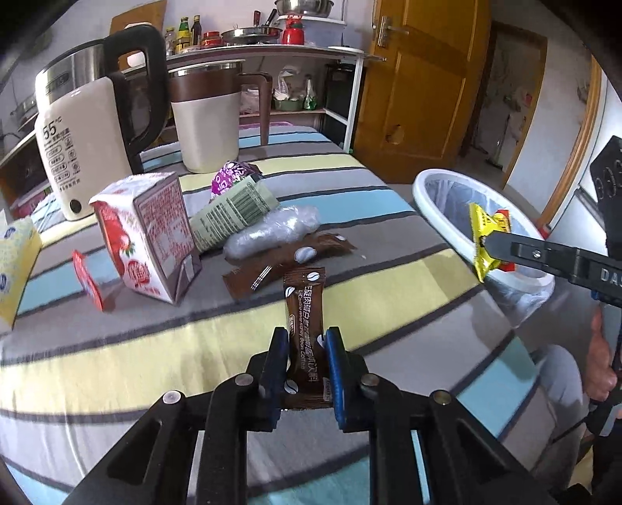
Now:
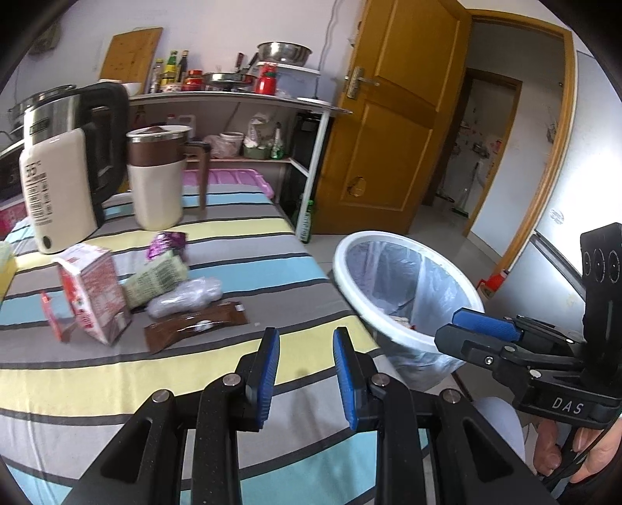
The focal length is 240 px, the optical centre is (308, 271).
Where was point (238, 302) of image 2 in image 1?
[336, 234]
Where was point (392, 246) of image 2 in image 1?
[458, 186]
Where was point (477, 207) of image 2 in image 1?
[512, 160]
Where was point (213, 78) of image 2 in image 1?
[234, 34]
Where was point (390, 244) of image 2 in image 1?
[457, 183]
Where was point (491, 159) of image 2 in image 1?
[523, 112]
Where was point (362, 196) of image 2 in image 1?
[401, 144]
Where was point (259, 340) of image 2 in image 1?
[375, 273]
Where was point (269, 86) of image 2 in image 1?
[296, 36]
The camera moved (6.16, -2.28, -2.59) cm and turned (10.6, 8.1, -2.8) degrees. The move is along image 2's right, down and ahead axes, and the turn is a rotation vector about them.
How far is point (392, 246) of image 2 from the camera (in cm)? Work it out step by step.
Match in image 1: (458, 186)
Lens distortion: too large to triangulate
Estimated depth: about 41.3 cm
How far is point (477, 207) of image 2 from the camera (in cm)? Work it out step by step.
Match in image 1: (512, 160)
Lens distortion: too large to triangulate
Estimated depth: about 202.7 cm
